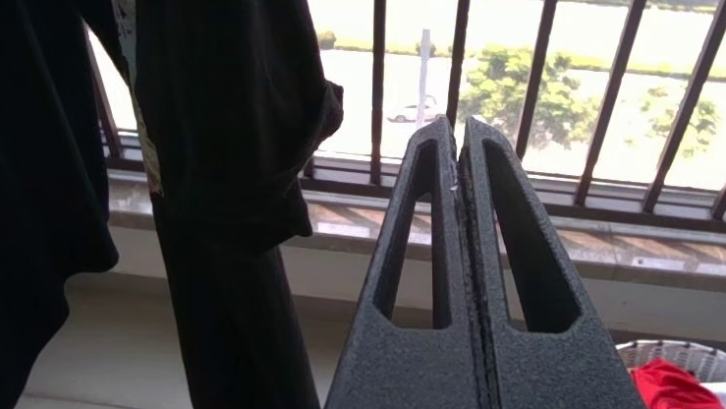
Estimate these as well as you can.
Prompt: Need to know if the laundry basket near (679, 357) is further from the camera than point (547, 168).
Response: no

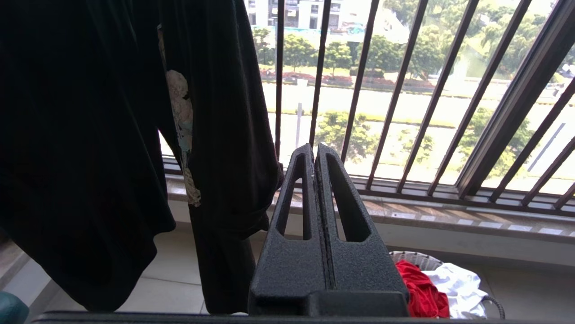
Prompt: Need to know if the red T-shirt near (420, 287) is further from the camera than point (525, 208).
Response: no

